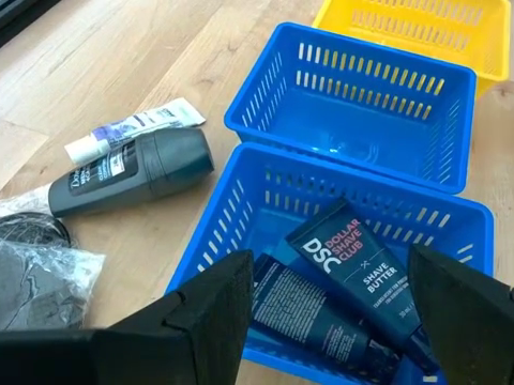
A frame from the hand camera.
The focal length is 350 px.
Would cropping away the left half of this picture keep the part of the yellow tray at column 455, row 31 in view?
Yes.
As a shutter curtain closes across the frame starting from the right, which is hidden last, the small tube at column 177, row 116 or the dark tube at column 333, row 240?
The small tube.
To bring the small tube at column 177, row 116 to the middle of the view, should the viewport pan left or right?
Left.
